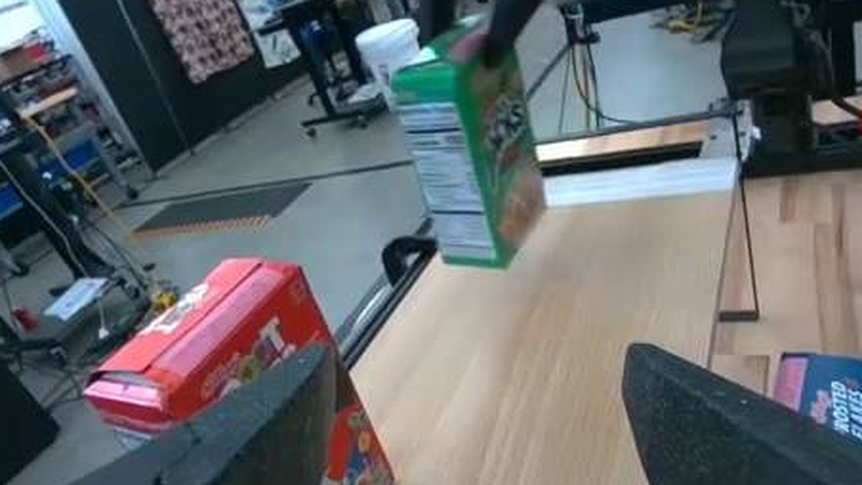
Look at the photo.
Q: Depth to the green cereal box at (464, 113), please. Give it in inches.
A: That's 12.3in.
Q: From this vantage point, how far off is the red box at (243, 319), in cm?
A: 20.6cm, roughly.
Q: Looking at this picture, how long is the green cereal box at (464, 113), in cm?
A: Somewhere around 12.9cm.
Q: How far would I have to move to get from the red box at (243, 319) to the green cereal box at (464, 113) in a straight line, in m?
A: The distance is about 0.164m.
